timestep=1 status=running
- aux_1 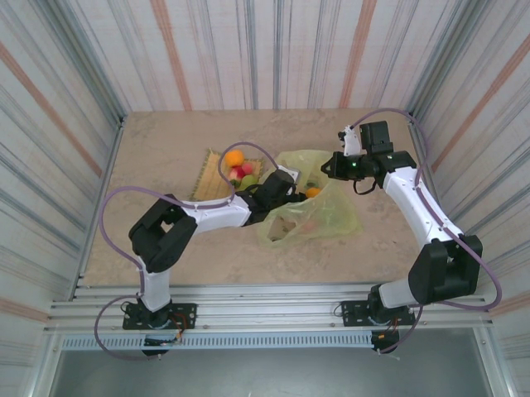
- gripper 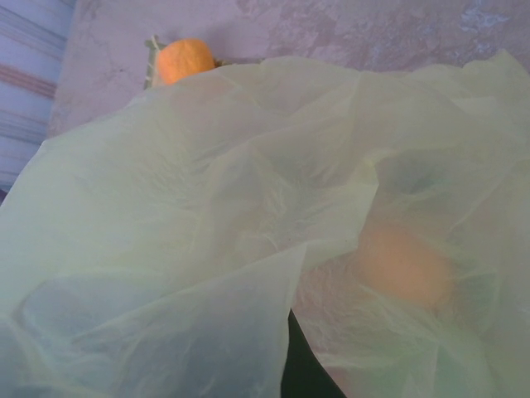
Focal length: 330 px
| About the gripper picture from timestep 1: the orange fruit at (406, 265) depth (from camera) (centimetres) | 22.5 |
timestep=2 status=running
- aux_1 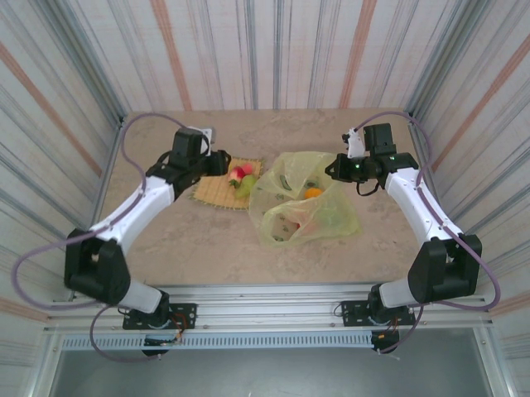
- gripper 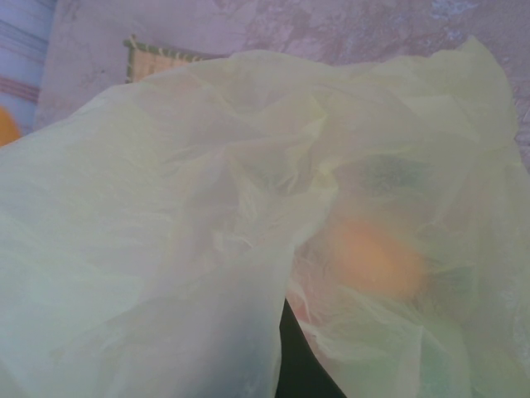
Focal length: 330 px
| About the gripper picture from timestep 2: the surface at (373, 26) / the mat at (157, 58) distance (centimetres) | 27.6 |
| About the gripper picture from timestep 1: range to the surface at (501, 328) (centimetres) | 20.6 |
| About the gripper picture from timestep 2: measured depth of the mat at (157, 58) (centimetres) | 42.5 |
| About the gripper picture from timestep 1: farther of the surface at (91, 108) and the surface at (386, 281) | surface at (91, 108) |
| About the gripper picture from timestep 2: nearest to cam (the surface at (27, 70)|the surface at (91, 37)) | surface at (91, 37) |
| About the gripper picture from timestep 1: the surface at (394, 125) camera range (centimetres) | 25.0 |
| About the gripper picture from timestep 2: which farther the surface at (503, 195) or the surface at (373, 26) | surface at (373, 26) |
